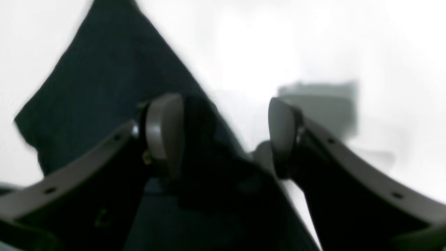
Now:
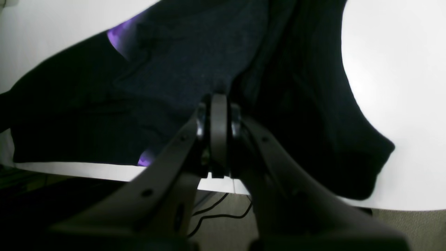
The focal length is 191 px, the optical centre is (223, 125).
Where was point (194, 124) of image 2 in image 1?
on the gripper
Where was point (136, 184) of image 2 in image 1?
on the gripper
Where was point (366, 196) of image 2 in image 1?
out of view
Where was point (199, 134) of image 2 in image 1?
on the gripper
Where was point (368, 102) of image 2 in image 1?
out of view
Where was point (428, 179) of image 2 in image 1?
out of view
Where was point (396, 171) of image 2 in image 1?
out of view
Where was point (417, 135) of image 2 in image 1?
out of view
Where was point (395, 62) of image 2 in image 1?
out of view
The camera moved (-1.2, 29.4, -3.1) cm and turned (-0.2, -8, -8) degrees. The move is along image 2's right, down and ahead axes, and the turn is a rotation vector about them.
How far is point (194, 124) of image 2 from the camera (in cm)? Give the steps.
In image 1: it moves with the camera, so can't triangulate
Depth ≈ 9.3 cm
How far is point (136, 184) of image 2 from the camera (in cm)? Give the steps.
In image 1: it moves with the camera, so can't triangulate
Depth ≈ 6.1 cm
